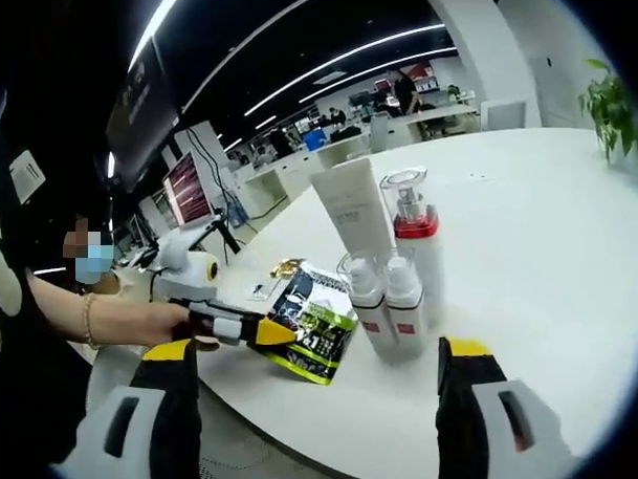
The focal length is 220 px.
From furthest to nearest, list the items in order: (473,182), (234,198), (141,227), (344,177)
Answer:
(234,198) > (141,227) > (473,182) > (344,177)

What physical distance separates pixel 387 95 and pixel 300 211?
4.855m

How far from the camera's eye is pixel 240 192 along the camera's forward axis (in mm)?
3669

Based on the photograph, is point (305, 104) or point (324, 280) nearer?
point (324, 280)

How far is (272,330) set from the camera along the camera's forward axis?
0.243m

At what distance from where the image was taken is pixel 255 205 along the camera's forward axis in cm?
374.0

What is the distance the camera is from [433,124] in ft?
8.269

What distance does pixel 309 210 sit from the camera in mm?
745

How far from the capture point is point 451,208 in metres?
0.387

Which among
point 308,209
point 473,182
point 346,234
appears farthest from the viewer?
point 308,209

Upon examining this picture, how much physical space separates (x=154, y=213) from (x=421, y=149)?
546.9cm

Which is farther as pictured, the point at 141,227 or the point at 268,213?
the point at 268,213

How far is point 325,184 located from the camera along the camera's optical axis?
0.198m

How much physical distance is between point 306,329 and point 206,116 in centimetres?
563.7

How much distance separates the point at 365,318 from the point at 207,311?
180 millimetres

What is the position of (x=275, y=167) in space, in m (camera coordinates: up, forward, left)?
(1.073, 3.121, 0.648)

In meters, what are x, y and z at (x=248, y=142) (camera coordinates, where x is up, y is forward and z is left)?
(2.553, 5.192, 1.818)

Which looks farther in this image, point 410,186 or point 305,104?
point 305,104

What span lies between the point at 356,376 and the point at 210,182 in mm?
4613

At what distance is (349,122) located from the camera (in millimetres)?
4942

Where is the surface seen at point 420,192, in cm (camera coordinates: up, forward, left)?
(3.7, 15.7, -7.9)

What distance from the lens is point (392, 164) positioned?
2.667 ft

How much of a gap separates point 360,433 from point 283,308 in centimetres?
18.6
